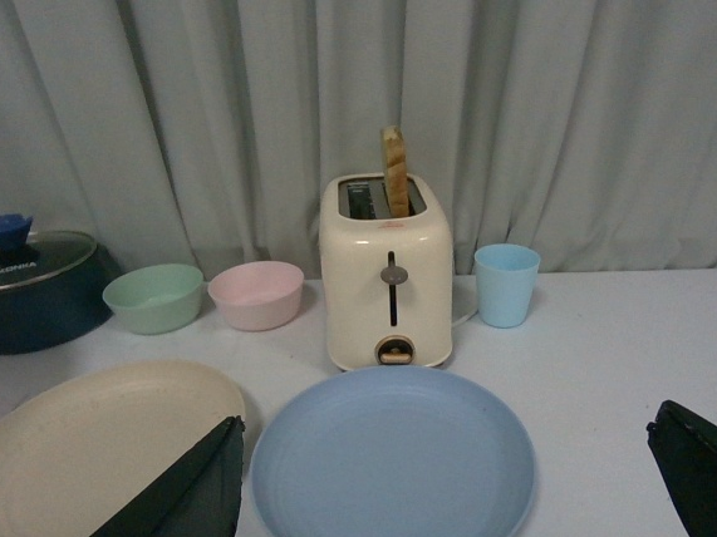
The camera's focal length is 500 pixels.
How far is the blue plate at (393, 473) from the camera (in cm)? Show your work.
Physical span: about 22.0 cm
Edges: (250, 477), (534, 477)
Span in the image = 534 - 250 = 284 px
Depth = focal length * physical span / span in the image = 500 * 22.0 / 284 = 38.7 cm
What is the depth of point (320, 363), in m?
0.556
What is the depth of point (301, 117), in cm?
59.1
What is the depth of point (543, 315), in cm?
62.9
